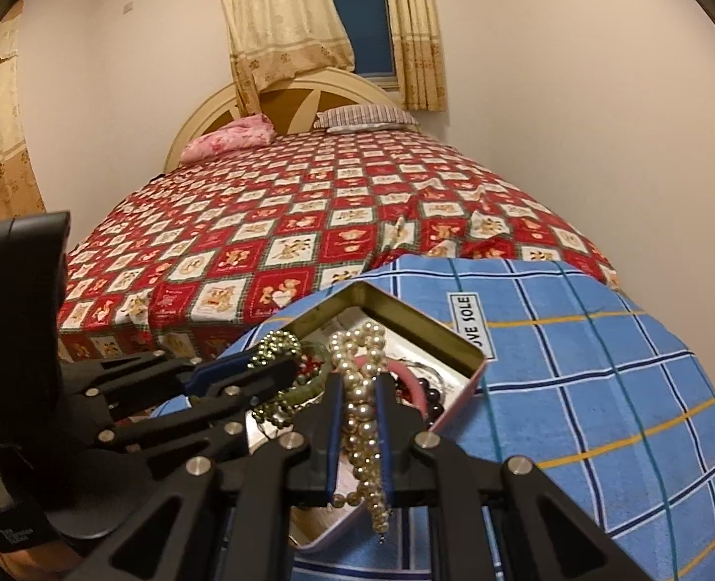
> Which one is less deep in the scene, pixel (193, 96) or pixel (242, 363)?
Pixel (242, 363)
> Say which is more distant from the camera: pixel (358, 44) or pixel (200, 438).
Pixel (358, 44)
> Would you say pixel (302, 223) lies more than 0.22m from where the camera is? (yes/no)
Yes
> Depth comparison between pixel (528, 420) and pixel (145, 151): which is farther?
Pixel (145, 151)
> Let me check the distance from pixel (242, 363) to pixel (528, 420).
Approx. 0.226m
